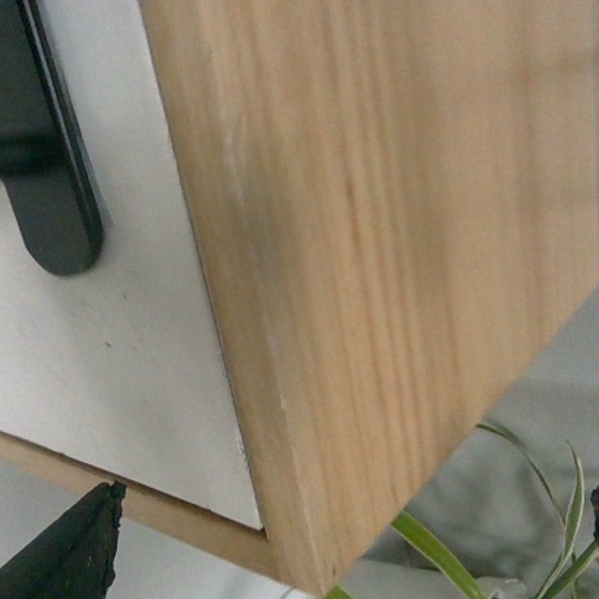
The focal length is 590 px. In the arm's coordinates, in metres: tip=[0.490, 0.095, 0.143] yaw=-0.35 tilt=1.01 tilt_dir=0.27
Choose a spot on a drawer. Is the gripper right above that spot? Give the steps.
Drawer: pixel (361, 196)
Going straight down, the gripper lands at: (274, 478)
Error right in the image ~ 0.009 m
Error up in the image ~ 0.052 m
Image right, in the arm's axes = (cos(yaw), sin(yaw)) = (cos(-0.35), sin(-0.35)) = (0.939, -0.343)
Image up, in the arm's axes = (-sin(yaw), cos(yaw)) = (0.343, 0.939)
Move = error right * image right + error up * image up = 0.009 * (0.939, -0.343) + 0.052 * (0.343, 0.939) = (0.026, 0.046) m
Target = tip + move = (0.490, 0.095) + (0.026, 0.046) = (0.516, 0.141) m
Length of the move = sqrt(0.026**2 + 0.046**2) = 0.053 m
Lined up (within 0.02 m)? 0.053 >= 0.02, so no
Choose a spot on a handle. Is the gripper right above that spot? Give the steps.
Handle: pixel (34, 147)
Going straight down, the gripper lands at: (274, 478)
Error right in the image ~ -0.031 m
Error up in the image ~ 0.058 m
Image right, in the arm's axes = (cos(yaw), sin(yaw)) = (cos(-0.35), sin(-0.35)) = (0.939, -0.343)
Image up, in the arm's axes = (-sin(yaw), cos(yaw)) = (0.343, 0.939)
Move = error right * image right + error up * image up = -0.031 * (0.939, -0.343) + 0.058 * (0.343, 0.939) = (-0.009, 0.065) m
Target = tip + move = (0.490, 0.095) + (-0.009, 0.065) = (0.481, 0.160) m
Length of the move = sqrt((-0.009)**2 + 0.065**2) = 0.066 m
Lined up (within 0.02 m)? 0.066 >= 0.02, so no
